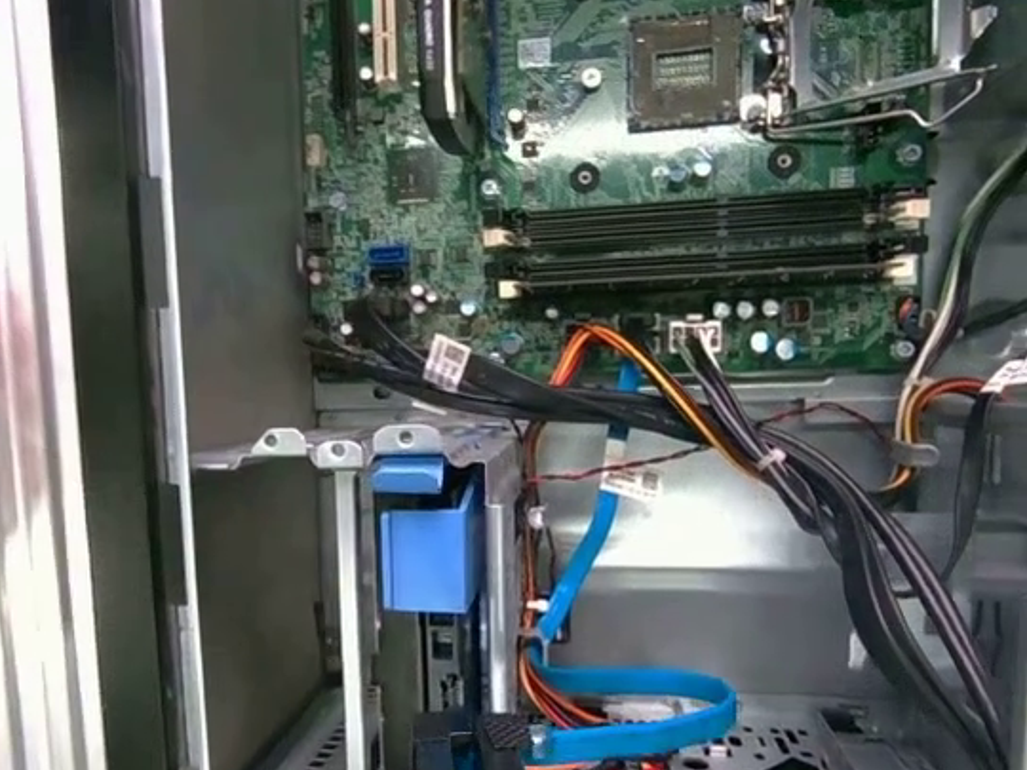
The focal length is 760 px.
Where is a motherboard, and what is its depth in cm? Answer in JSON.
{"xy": [662, 168], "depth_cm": 30.0}
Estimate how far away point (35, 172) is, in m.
0.384
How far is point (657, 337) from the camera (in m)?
0.296
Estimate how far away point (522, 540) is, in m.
0.266
